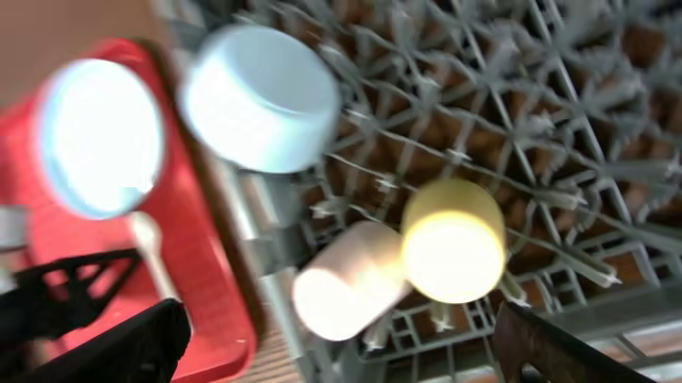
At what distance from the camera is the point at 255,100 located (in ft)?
0.727

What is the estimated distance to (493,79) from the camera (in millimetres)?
286

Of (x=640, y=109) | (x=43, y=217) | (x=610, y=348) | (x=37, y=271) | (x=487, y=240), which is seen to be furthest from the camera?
(x=43, y=217)

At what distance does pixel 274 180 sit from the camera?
1.048ft

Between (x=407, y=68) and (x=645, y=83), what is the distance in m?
0.180

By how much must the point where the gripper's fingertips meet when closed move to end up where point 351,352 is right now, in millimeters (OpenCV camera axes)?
(13, 119, 232)

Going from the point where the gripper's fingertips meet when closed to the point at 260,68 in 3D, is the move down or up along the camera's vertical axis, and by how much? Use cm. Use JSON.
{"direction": "up", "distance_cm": 11.8}

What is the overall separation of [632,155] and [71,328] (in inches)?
19.72

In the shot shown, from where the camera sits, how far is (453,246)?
200 millimetres

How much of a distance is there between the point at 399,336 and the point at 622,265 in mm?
197

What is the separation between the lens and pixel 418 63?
1.007ft

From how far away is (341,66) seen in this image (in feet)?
0.914

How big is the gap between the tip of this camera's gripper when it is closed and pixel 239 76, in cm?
17.9

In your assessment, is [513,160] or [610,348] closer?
[610,348]

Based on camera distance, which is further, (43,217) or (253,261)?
(43,217)

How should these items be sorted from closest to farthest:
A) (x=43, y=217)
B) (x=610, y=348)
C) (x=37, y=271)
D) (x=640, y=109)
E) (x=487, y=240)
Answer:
(x=487, y=240), (x=610, y=348), (x=640, y=109), (x=37, y=271), (x=43, y=217)

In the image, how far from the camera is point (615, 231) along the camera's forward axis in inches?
10.81

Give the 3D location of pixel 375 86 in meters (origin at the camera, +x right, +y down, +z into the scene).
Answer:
(0.035, -0.095, 0.316)

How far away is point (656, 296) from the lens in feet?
0.844

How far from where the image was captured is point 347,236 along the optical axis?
0.935 ft

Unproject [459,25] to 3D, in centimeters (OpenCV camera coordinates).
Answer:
(10.3, -14.0, 29.0)

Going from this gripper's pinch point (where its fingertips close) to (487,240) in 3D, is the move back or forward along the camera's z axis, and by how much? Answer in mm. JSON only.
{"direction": "forward", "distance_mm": 101}

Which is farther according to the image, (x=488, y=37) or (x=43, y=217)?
(x=43, y=217)

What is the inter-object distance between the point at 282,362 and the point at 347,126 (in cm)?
26.2

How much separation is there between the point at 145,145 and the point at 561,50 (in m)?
0.426

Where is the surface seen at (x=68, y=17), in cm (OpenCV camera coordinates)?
(-33.6, -21.7, 42.8)

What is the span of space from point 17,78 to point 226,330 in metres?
0.437
